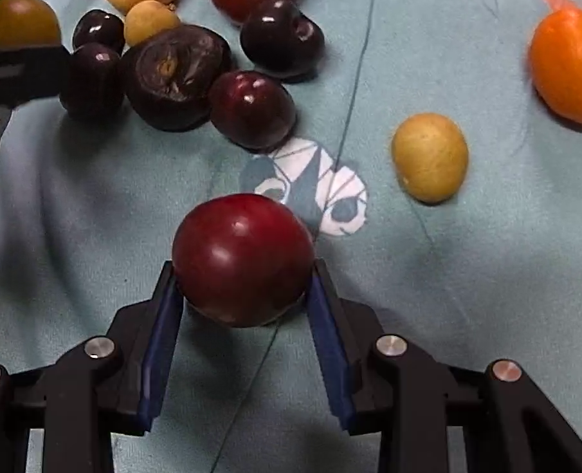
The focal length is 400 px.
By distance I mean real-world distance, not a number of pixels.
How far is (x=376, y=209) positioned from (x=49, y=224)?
13.6 cm

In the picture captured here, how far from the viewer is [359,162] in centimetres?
13.7

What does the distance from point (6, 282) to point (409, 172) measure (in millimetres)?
175

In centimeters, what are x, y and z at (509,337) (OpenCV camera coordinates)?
(7.2, 3.6, 11.4)

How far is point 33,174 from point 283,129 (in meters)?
0.125

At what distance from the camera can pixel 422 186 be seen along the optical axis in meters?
0.118

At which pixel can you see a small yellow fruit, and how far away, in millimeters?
[429, 156], 112 millimeters

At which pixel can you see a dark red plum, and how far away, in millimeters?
(243, 259), 99 millimeters

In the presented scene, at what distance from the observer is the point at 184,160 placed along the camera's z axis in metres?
0.148

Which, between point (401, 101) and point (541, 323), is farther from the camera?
point (401, 101)

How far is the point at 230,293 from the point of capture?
10.0 centimetres

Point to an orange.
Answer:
[581,65]

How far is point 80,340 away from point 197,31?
5.24 inches

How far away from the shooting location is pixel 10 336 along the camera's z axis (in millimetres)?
142

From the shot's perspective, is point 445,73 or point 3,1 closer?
point 3,1

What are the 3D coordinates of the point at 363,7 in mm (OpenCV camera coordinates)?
(34, -97, 149)

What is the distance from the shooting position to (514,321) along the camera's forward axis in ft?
0.376

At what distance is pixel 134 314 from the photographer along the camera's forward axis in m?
0.092

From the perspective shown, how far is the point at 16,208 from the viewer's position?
158mm

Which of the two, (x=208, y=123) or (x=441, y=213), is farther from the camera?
(x=208, y=123)
